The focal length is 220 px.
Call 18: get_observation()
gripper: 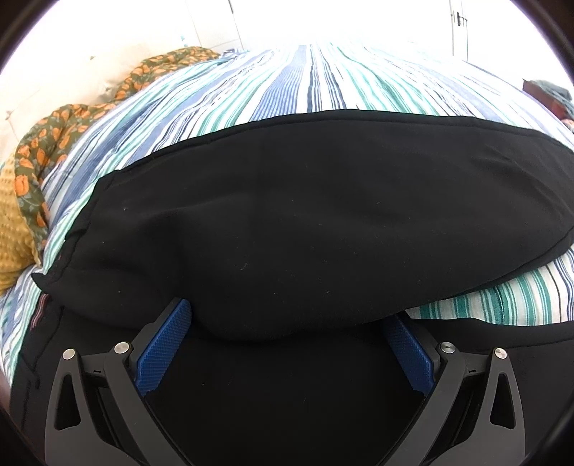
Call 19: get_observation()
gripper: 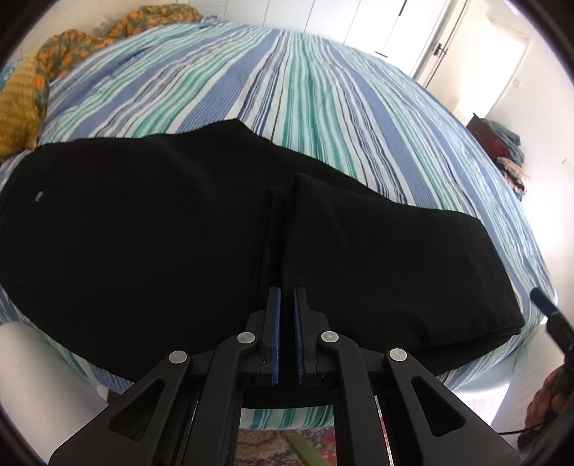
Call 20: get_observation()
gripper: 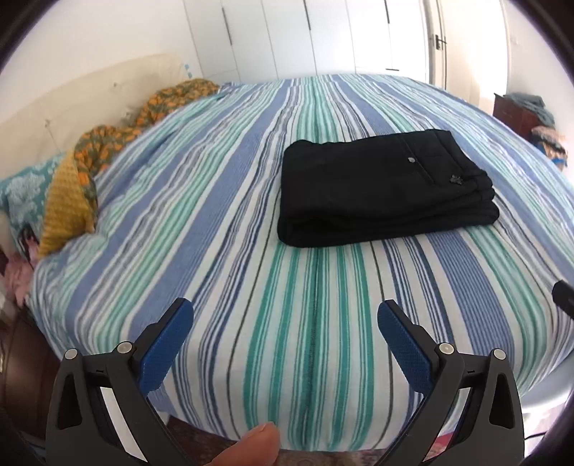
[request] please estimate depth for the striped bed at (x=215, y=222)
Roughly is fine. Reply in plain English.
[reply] In this image, the depth of the striped bed at (x=215, y=222) is roughly 31 cm.
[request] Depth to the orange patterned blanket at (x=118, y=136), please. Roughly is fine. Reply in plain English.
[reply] Seen from the camera, the orange patterned blanket at (x=118, y=136) lies at a depth of 58 cm.
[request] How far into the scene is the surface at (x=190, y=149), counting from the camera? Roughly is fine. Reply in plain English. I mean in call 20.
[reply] Measured from the camera, the surface at (x=190, y=149) is 54 cm away.
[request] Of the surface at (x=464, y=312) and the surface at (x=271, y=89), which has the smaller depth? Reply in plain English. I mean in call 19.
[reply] Of the surface at (x=464, y=312) and the surface at (x=271, y=89), the lower depth value goes to the surface at (x=464, y=312).
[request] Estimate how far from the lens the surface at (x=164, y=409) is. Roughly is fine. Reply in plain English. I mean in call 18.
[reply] The surface at (x=164, y=409) sits 7 cm from the camera.
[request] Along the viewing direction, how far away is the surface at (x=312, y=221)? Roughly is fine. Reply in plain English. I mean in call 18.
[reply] The range from the camera to the surface at (x=312, y=221) is 10 cm.
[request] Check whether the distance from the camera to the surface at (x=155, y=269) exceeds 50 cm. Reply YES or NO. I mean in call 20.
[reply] NO
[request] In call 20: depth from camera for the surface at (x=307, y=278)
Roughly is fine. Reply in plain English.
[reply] The surface at (x=307, y=278) appears at a camera distance of 21 cm.
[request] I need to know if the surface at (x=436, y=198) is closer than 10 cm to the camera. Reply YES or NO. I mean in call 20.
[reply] NO
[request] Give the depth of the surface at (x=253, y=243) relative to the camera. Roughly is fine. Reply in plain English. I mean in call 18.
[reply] The surface at (x=253, y=243) lies at roughly 9 cm from the camera.
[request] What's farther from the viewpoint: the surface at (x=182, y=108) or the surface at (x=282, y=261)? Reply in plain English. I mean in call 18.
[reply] From the camera's viewpoint, the farther of the surface at (x=182, y=108) and the surface at (x=282, y=261) is the surface at (x=182, y=108).
